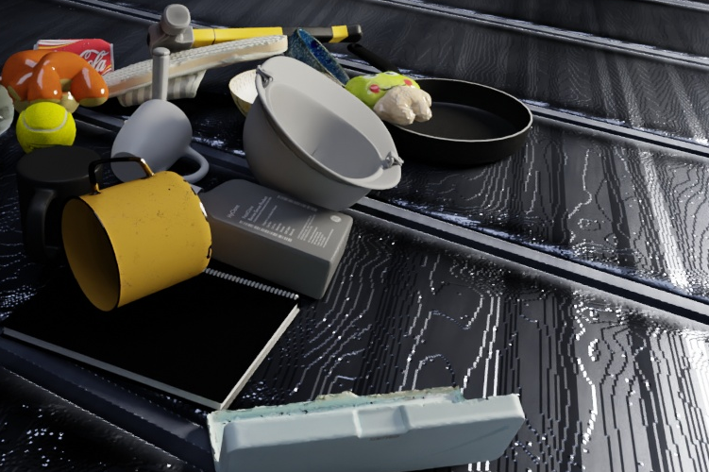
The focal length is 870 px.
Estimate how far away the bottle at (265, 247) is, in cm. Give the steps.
Endpoints: (197, 193), (346, 244)
Physical size ≈ 14.7 cm
Apparent size = √((346 − 197)² + (244 − 193)²) = 157 px
Depth = focal length × physical size / apparent size = 870 × 14.7 / 157 = 81.5 cm
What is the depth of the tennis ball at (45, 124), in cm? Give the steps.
Endpoints: (15, 127), (76, 127)
Physical size ≈ 6.9 cm
Apparent size = 76 − 15 = 61 px
Depth = focal length × physical size / apparent size = 870 × 6.9 / 61 = 98.4 cm
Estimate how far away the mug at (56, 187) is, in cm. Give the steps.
Endpoints: (74, 146), (38, 263)
Physical size ≈ 11.3 cm
Apparent size = √((74 − 38)² + (263 − 146)²) = 122 px
Depth = focal length × physical size / apparent size = 870 × 11.3 / 122 = 80.6 cm
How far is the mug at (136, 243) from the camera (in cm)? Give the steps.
Endpoints: (120, 156), (120, 307)
Physical size ≈ 12.7 cm
Apparent size = 307 − 156 = 151 px
Depth = focal length × physical size / apparent size = 870 × 12.7 / 151 = 73.2 cm
